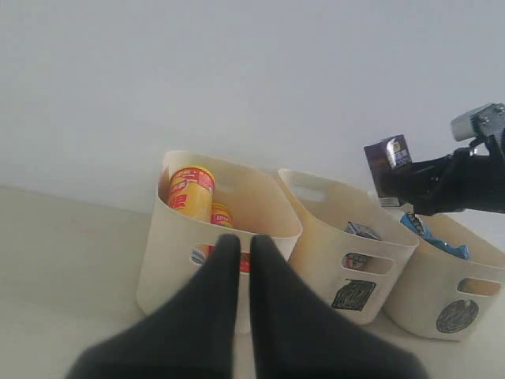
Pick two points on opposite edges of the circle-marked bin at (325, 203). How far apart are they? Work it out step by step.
Real size ≈ 20.5 cm
Edge pixels: (283, 190), (391, 288)
Size in the image = √((391 - 283)² + (288 - 190)²) = 146 px
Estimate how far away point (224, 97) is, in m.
0.643
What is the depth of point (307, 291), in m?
0.081
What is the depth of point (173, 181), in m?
0.580
